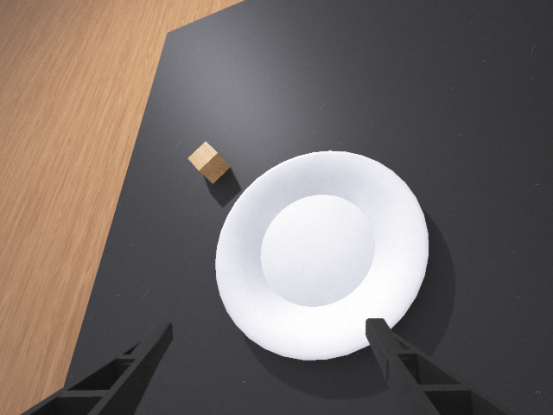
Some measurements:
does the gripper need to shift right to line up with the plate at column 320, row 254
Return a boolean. True
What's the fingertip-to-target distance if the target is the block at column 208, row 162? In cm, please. approx 23 cm
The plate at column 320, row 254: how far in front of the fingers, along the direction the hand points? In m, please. Close to 0.13 m.
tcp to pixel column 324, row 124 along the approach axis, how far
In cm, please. Still 22 cm.
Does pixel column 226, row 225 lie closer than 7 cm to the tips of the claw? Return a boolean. False
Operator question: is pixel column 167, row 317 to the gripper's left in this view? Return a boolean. True
